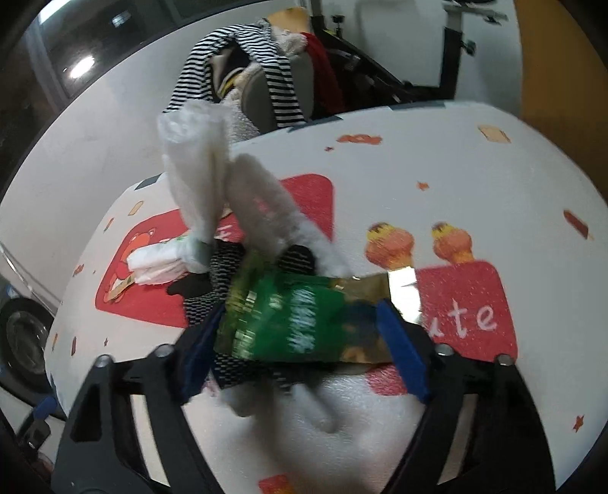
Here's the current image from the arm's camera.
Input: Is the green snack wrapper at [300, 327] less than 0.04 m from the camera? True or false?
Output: false
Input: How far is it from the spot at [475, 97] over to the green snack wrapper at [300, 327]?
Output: 110.1 cm
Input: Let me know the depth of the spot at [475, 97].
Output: 63.4 cm
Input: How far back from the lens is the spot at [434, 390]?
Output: 5.3 cm
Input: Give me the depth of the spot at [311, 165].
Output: 27.1 cm
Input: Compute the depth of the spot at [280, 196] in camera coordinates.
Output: 14.4 cm
